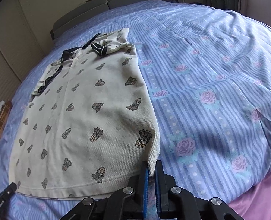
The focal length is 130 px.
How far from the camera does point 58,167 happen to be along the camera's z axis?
16.1cm

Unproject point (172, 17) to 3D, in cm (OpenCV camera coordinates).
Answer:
(13.4, -39.0, 42.6)

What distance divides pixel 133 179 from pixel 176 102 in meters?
0.101

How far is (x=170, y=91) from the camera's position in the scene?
0.179 metres

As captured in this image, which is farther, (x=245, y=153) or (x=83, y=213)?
(x=245, y=153)

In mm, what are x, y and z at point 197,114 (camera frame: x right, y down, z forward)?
(68, 3, 133)

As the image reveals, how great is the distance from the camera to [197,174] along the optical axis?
0.101 meters

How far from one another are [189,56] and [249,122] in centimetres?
16.2

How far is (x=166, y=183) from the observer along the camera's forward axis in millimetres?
81

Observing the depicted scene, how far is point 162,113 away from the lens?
149 millimetres

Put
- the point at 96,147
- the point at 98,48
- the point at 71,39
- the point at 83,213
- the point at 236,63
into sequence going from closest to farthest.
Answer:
the point at 83,213
the point at 96,147
the point at 236,63
the point at 98,48
the point at 71,39

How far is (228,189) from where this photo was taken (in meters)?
0.082

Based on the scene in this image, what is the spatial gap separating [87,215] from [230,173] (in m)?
0.127

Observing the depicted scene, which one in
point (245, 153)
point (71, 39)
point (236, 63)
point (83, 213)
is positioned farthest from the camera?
point (71, 39)

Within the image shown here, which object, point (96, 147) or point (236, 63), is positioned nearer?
point (96, 147)

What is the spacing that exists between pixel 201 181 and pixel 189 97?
0.097m

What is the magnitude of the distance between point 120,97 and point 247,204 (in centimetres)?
20.8

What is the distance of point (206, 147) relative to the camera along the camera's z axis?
112mm

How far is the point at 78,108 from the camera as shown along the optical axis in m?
0.214

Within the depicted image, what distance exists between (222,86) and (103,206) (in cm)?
18.3

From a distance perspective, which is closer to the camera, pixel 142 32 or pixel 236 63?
pixel 236 63

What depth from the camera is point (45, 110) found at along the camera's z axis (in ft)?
0.856

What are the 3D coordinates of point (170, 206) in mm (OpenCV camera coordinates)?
(19, 55, 59)
